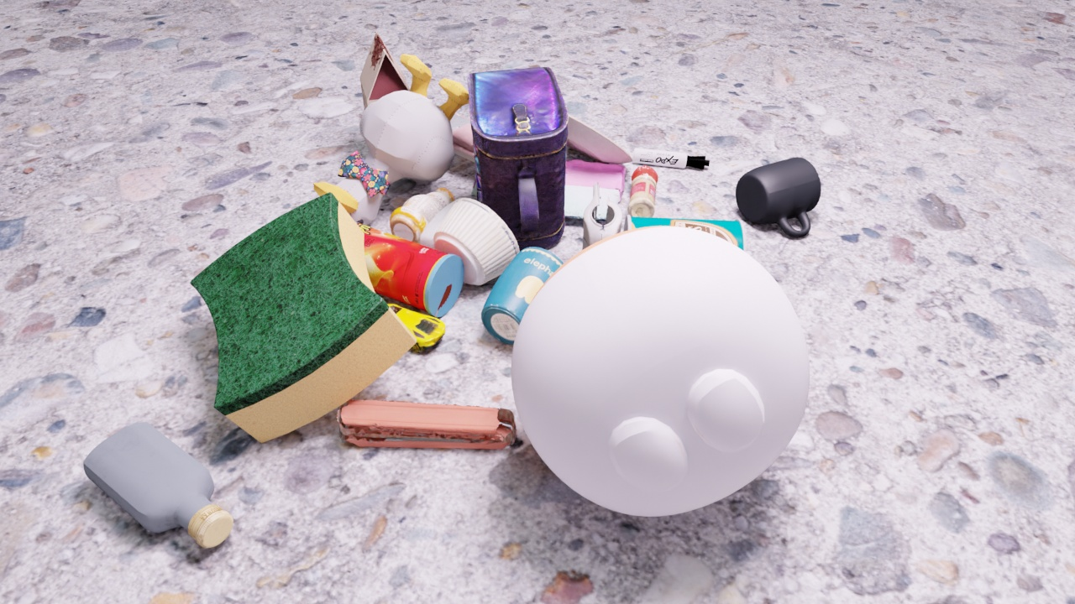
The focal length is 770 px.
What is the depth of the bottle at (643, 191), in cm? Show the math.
Endpoints: (645, 165), (640, 217)
Actual span ≈ 7.9 cm
Apparent span = sqrt((645 - 640)^2 + (217 - 165)^2) = 52 px
Depth = focal length * actual span / apparent span = 770 * 7.9 / 52 = 117.0 cm
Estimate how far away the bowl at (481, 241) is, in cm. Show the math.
Endpoints: (446, 207), (502, 272)
Actual span ≈ 11.2 cm
Apparent span = sqrt((502 - 446)^2 + (272 - 207)^2) = 86 px
Depth = focal length * actual span / apparent span = 770 * 11.2 / 86 = 100.3 cm
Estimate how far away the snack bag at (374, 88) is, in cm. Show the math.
Endpoints: (378, 34), (392, 181)
Actual span ≈ 23.3 cm
Apparent span = sqrt((392 - 378)^2 + (181 - 34)^2) = 148 px
Depth = focal length * actual span / apparent span = 770 * 23.3 / 148 = 121.2 cm
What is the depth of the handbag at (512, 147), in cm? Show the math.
Endpoints: (513, 69), (522, 249)
Actual span ≈ 24.4 cm
Apparent span = sqrt((522 - 513)^2 + (249 - 69)^2) = 180 px
Depth = focal length * actual span / apparent span = 770 * 24.4 / 180 = 104.4 cm
